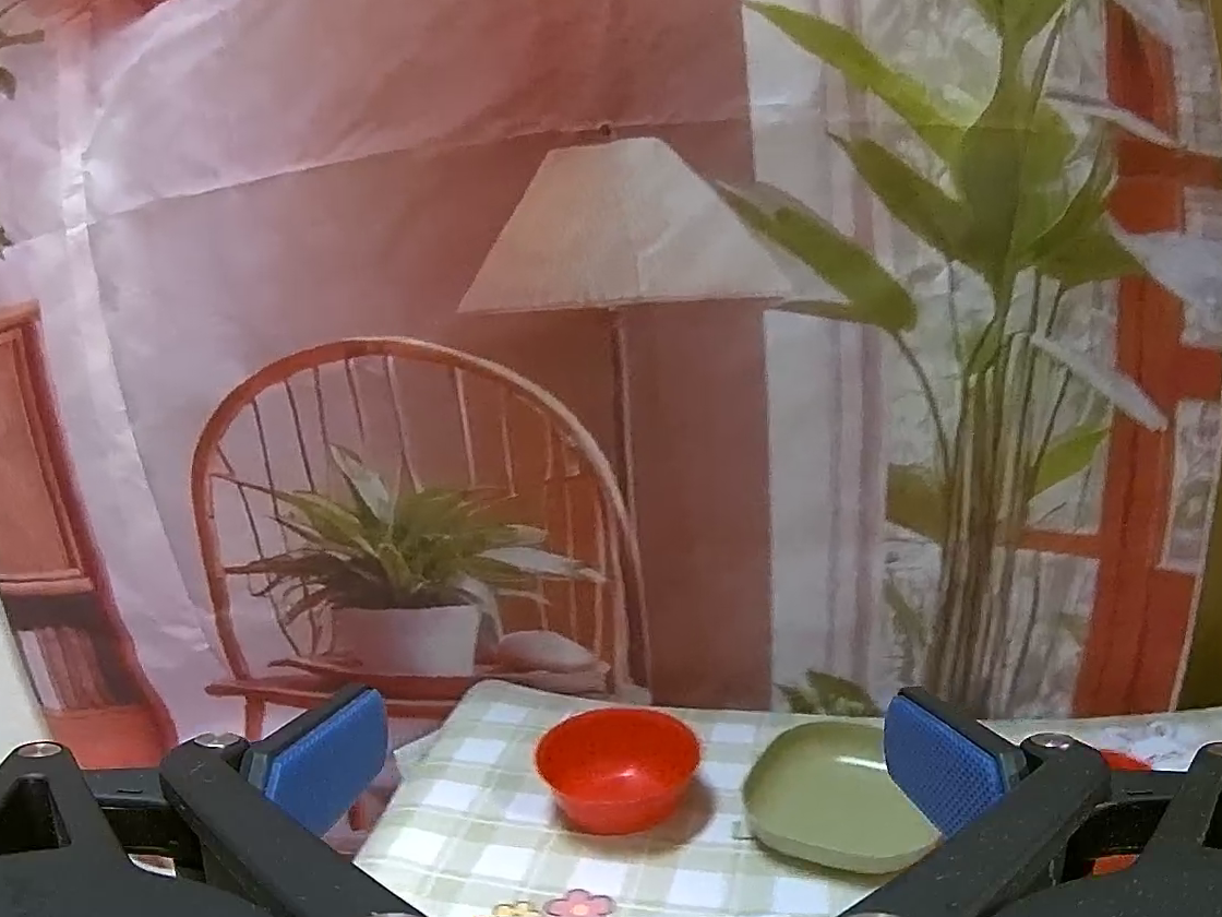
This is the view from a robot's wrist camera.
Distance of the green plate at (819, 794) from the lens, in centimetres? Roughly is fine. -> The distance between the lens and the green plate at (819, 794) is 55 centimetres.
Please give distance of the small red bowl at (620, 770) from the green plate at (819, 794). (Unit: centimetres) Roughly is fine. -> Taking depth into account, the small red bowl at (620, 770) and the green plate at (819, 794) are 15 centimetres apart.
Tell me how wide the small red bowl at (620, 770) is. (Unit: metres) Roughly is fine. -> The estimated width of the small red bowl at (620, 770) is 0.11 metres.
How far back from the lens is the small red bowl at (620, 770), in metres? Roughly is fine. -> The camera sees the small red bowl at (620, 770) at a depth of 0.58 metres.
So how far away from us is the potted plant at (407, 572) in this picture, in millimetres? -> Measured from the camera, the potted plant at (407, 572) is 698 millimetres away.
